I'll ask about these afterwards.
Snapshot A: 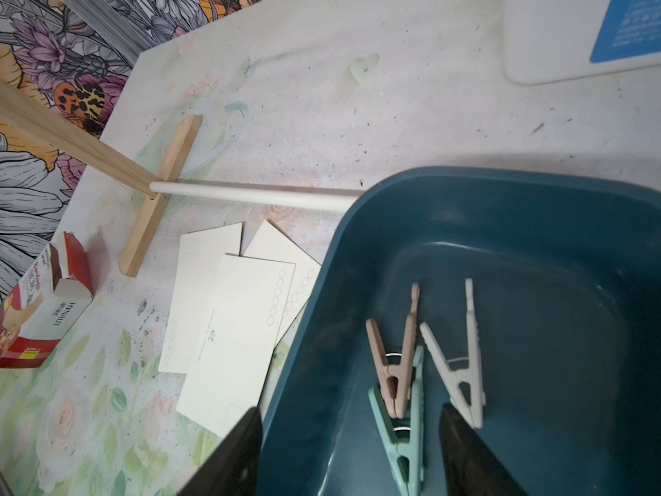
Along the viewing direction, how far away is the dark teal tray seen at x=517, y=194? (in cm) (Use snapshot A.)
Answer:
Its depth is about 12.9 cm.
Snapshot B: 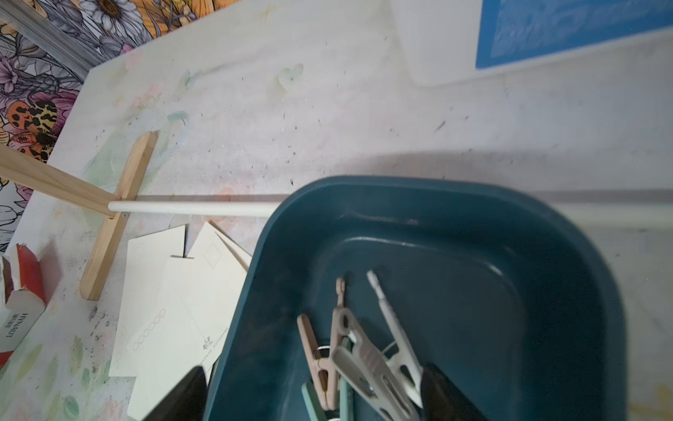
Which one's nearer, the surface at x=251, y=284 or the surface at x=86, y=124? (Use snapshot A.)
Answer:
The closer one is the surface at x=251, y=284.
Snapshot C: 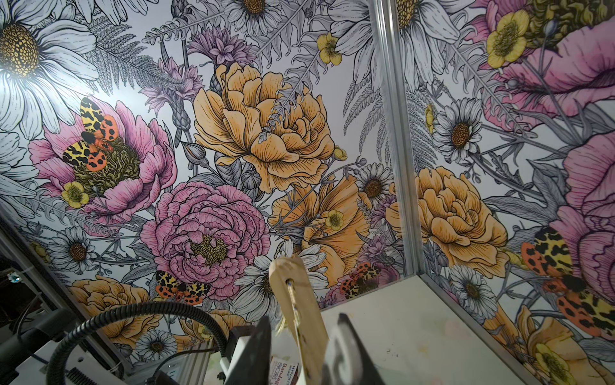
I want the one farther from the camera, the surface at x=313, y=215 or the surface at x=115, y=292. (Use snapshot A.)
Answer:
The surface at x=115, y=292 is deeper.
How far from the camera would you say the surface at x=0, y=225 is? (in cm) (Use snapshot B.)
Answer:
About 46.3 cm.
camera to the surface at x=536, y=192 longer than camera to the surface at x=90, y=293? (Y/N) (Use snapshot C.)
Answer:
N
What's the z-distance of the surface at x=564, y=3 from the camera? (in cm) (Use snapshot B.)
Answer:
It's roughly 16.8 cm from the lens.
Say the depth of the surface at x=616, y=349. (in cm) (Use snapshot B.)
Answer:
I'd estimate 10.0 cm.
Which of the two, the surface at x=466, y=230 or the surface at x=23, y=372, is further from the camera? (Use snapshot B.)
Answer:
The surface at x=23, y=372 is farther.
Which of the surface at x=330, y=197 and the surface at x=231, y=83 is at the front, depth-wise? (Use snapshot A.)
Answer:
That's the surface at x=330, y=197.
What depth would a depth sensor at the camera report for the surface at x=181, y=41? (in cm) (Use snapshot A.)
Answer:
Close to 55.2 cm.
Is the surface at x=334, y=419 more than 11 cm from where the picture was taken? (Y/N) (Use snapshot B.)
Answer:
Y
